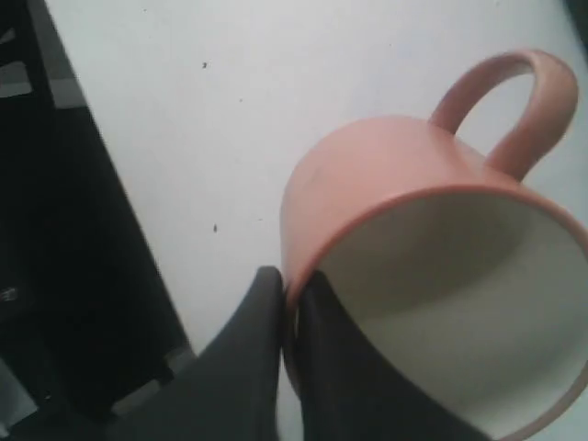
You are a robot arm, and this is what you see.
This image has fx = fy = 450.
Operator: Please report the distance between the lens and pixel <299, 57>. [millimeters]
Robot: about 285 millimeters
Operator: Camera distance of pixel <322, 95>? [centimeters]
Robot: about 28.3 centimeters
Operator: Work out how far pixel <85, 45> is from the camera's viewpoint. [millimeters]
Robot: about 305 millimeters
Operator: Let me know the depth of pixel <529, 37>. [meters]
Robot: about 0.268 meters
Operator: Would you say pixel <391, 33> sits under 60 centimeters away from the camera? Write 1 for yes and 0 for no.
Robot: 1
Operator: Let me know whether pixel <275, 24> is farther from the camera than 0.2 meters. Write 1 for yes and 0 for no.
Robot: 1
